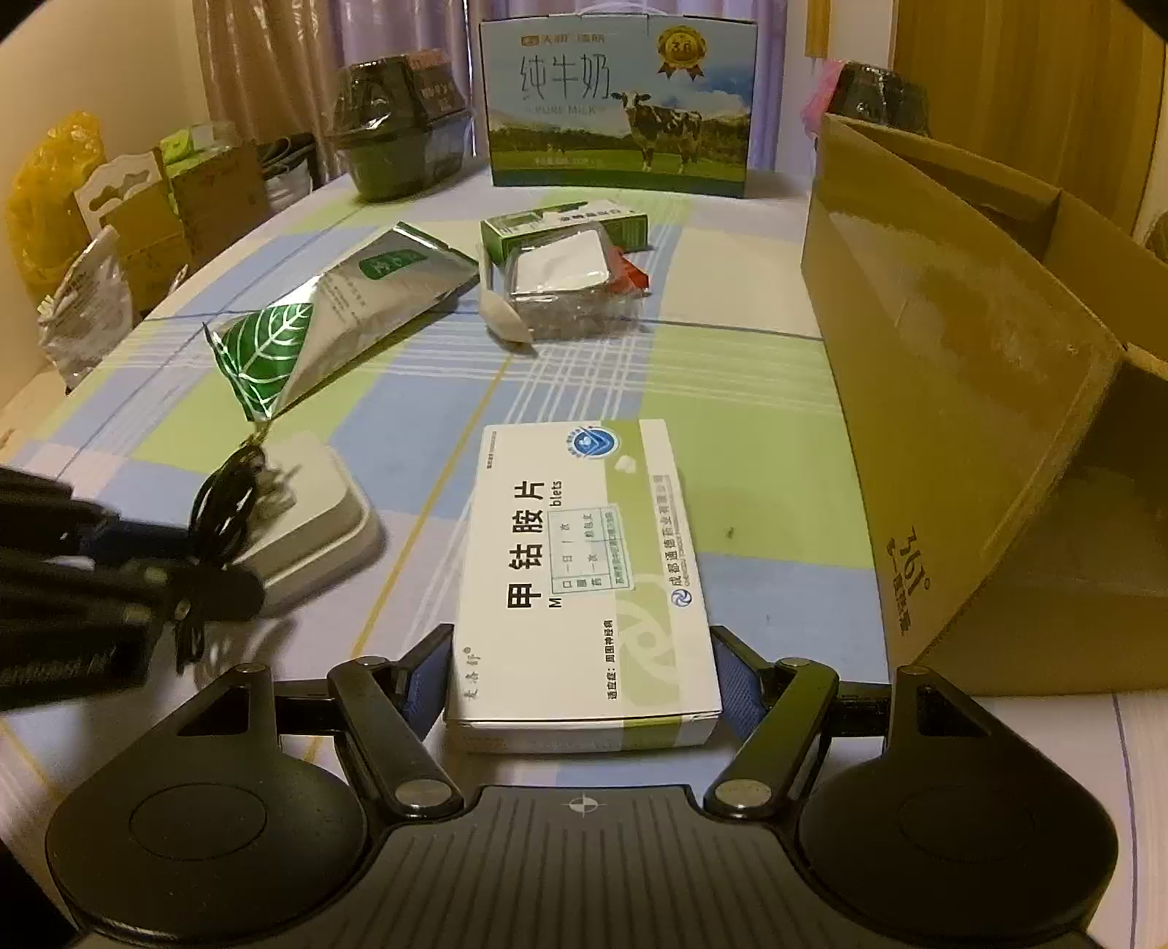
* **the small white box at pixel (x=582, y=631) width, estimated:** 6.1 centimeters.
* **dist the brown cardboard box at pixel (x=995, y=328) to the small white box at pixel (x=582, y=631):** 12.9 centimeters.
